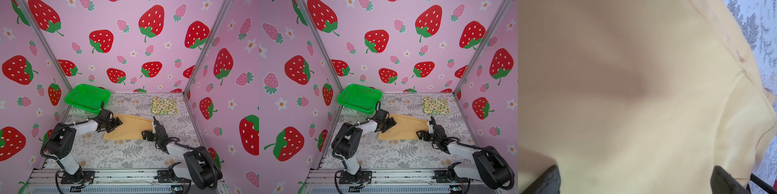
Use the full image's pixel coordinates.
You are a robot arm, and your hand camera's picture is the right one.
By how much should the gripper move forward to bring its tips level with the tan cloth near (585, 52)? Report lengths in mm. 23 millimeters
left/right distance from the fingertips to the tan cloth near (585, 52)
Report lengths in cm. 2.8 centimeters to the left
